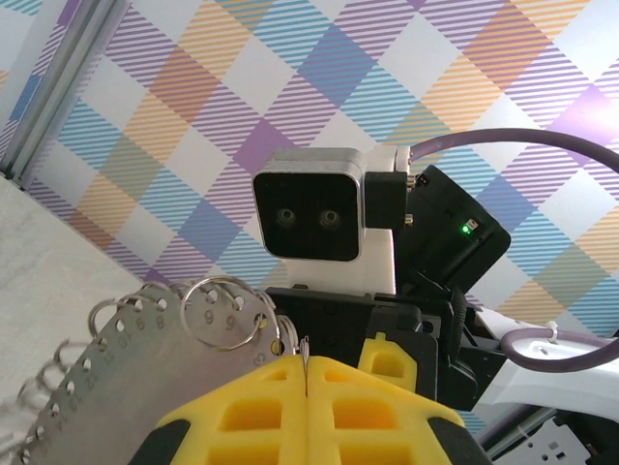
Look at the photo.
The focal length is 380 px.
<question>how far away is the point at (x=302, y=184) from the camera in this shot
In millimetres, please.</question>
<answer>147 mm.</answer>
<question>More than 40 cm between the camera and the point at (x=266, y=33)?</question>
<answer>Yes.</answer>
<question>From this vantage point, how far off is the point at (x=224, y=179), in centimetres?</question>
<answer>65.7 cm.</answer>
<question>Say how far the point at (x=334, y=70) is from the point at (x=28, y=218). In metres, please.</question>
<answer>0.527 m.</answer>
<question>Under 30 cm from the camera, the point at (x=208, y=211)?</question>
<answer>No.</answer>
